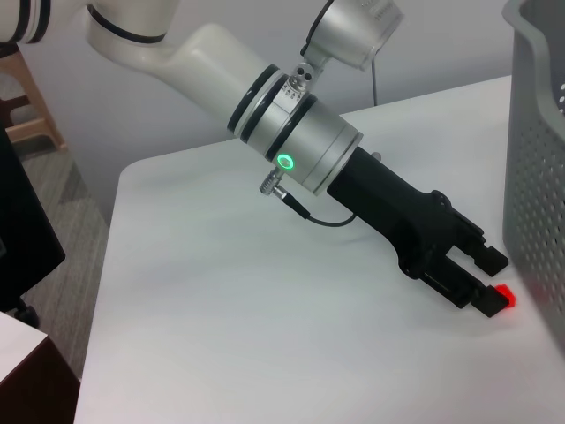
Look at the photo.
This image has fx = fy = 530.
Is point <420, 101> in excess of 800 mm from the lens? No
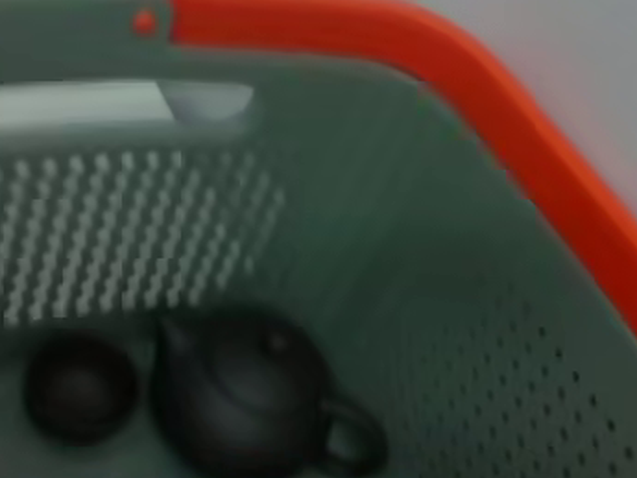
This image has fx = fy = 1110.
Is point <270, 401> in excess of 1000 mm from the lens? No
